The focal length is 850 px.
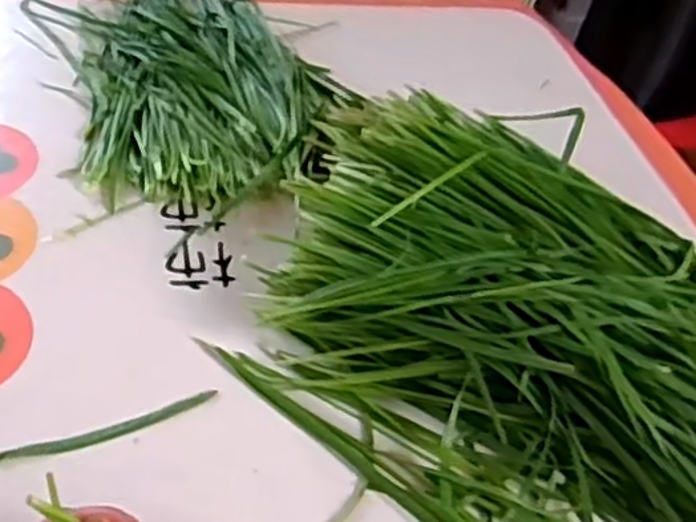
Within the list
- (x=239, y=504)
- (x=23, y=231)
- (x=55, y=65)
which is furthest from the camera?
(x=55, y=65)

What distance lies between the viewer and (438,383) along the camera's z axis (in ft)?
1.69

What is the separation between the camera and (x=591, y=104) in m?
0.83

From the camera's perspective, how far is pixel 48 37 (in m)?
0.77

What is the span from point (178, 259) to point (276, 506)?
0.20m

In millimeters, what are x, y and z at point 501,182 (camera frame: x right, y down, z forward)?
(97, -50, 578)

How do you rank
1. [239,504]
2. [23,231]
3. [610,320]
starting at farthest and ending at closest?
1. [23,231]
2. [610,320]
3. [239,504]

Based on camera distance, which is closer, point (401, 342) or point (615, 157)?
point (401, 342)

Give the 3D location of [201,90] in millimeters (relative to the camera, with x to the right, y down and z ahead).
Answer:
(-123, -141, 705)

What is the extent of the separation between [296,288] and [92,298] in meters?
0.14

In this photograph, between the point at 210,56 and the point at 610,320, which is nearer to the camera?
the point at 610,320

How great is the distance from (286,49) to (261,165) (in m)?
0.17

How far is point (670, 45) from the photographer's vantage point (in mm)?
1955

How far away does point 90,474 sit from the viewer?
450 millimetres

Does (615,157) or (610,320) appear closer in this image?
(610,320)

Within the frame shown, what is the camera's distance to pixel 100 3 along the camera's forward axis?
2.721ft

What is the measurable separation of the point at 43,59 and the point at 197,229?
264 millimetres

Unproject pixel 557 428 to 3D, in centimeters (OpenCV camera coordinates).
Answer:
(11.7, 9.6, 49.9)

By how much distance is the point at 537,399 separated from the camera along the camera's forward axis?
1.632ft

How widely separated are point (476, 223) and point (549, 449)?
5.89 inches

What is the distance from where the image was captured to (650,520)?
495 mm

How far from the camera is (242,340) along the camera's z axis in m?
0.54

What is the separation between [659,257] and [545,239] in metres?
0.09
